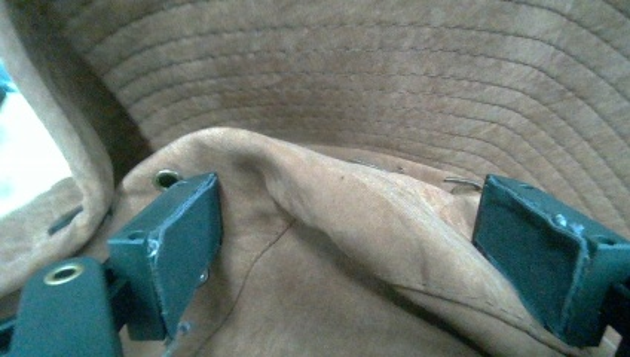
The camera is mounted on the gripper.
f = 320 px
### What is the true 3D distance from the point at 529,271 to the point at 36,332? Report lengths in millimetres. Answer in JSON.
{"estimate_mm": 98}

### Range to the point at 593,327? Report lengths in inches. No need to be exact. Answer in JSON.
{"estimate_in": 3}

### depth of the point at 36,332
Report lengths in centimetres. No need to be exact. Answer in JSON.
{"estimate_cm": 5}

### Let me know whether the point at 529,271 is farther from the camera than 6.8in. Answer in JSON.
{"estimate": false}

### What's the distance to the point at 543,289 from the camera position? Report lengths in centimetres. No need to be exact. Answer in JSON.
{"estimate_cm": 7}

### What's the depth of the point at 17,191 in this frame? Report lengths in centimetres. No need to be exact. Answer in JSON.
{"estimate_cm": 28}

